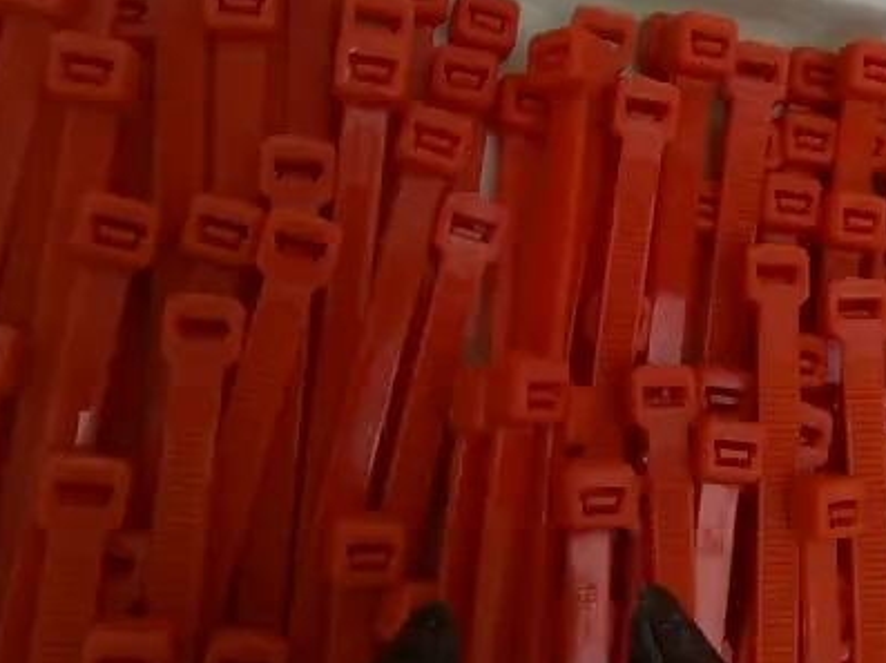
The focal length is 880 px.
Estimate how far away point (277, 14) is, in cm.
11.1
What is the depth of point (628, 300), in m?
0.119
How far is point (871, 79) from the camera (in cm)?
12.9
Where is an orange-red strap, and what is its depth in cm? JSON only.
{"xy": [472, 224], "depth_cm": 11.7}
